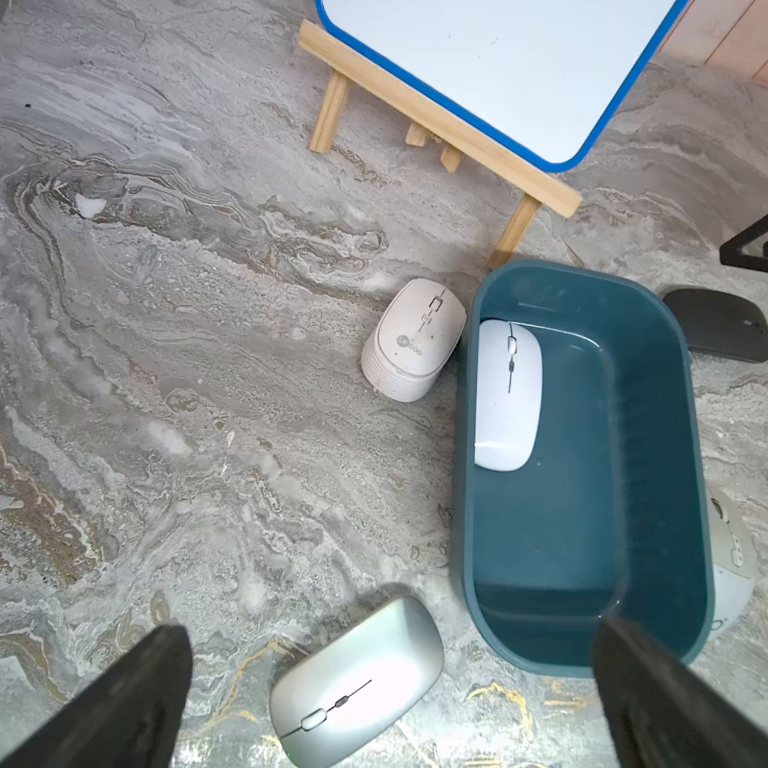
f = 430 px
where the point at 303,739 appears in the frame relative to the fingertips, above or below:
below
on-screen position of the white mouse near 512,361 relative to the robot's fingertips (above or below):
above
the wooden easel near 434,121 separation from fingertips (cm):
29.5
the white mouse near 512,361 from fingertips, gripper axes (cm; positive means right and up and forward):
(8.5, -3.5, 22.3)
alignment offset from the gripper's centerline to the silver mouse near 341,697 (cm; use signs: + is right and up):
(-3.1, -17.8)
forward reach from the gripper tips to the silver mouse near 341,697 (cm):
8.7
